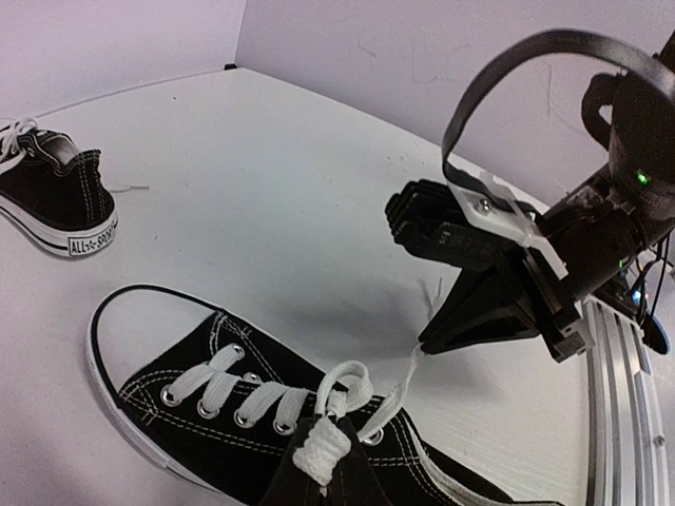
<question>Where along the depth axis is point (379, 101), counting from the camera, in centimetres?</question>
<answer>64.4 centimetres</answer>
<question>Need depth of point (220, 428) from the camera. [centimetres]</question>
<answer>12.9 centimetres</answer>
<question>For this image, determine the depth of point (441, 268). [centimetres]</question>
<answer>31.7 centimetres</answer>
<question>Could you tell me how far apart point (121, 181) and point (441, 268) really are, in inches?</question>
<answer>12.2 inches</answer>
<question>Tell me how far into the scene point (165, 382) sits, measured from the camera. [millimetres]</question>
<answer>136 millimetres</answer>
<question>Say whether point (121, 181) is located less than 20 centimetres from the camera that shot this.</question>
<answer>nope</answer>
